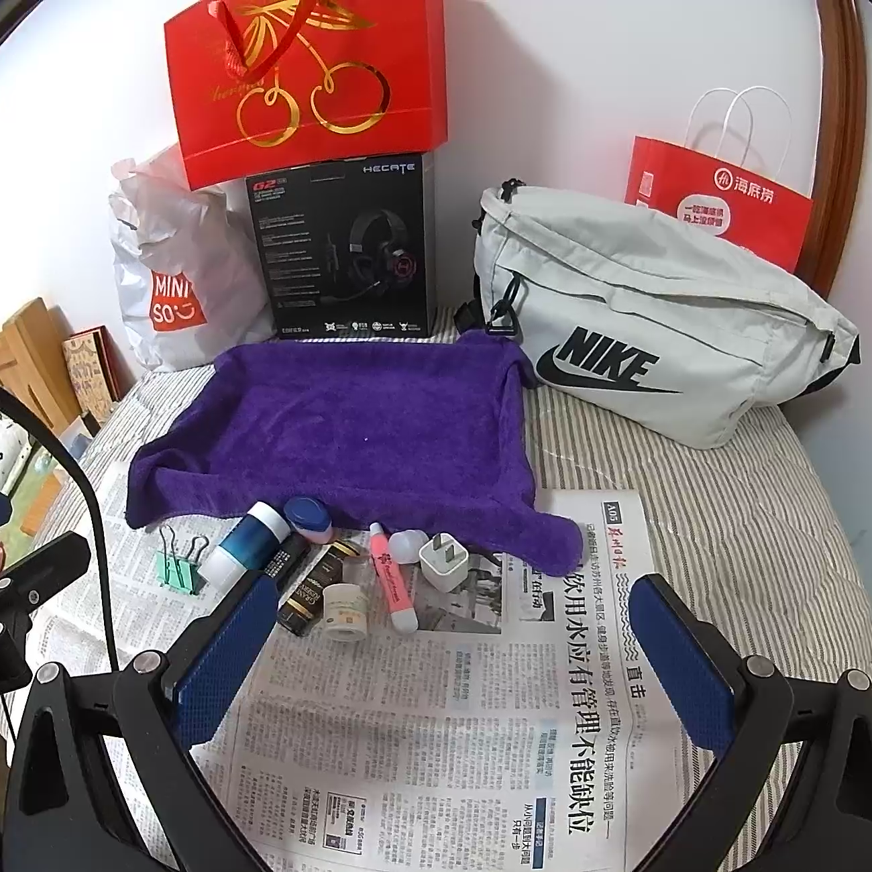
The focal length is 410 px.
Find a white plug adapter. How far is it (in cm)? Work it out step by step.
Location: (443, 559)
Endpoints: (425, 543), (463, 581)
Apparent size = sqrt((463 - 425)^2 + (581 - 543)^2) = 54 px
Actual size ≈ 3.6 cm
Depth = focal length * actual size / apparent size = 410 * 3.6 / 54 = 27.3 cm
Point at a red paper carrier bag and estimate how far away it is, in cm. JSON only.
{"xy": [720, 200], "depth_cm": 31.9}
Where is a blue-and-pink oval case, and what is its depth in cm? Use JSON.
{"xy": [308, 519], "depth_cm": 27.7}
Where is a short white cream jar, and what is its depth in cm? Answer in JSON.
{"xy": [345, 610], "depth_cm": 23.5}
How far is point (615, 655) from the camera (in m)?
0.233
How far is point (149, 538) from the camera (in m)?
0.294
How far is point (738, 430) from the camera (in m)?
0.390
